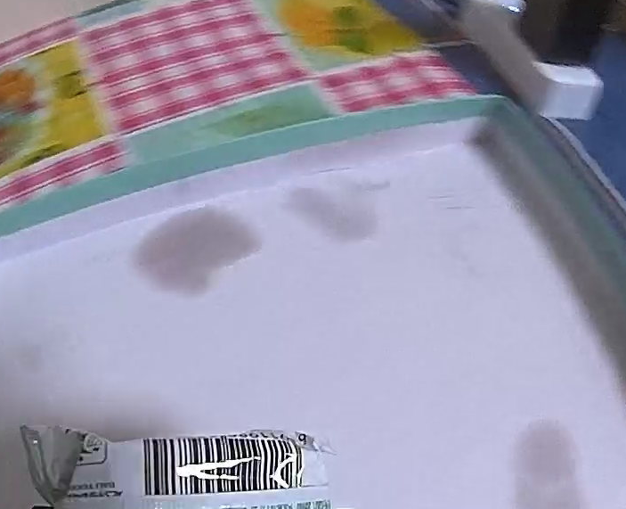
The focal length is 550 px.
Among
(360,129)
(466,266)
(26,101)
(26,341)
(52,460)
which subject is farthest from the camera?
(26,101)

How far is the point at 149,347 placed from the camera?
0.22m

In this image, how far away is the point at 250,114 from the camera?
311 millimetres

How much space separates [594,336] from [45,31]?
0.41 m

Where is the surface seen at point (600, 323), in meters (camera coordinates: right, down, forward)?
(0.134, 0.023, 0.228)

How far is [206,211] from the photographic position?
26.1 cm

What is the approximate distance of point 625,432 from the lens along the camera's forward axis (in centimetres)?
19.8

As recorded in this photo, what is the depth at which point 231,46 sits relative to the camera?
35.7 cm

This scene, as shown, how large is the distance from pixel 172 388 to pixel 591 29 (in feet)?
1.03

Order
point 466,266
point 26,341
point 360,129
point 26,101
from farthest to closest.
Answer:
1. point 26,101
2. point 360,129
3. point 466,266
4. point 26,341

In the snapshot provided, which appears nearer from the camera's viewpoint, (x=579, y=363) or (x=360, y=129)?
(x=579, y=363)

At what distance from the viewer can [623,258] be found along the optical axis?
0.716 ft

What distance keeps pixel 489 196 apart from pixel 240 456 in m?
0.21

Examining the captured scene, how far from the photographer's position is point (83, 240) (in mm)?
249

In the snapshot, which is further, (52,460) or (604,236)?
(604,236)

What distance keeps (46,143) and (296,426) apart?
0.749 ft

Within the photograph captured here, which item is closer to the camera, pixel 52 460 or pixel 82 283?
pixel 52 460

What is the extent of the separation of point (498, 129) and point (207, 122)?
0.16 meters

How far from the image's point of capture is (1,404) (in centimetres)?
19.8

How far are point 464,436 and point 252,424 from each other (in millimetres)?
82

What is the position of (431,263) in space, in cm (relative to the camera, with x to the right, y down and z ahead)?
(5.4, 0.3, 24.5)

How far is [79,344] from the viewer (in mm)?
216

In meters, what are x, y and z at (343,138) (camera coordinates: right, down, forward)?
(0.016, -0.057, 0.269)
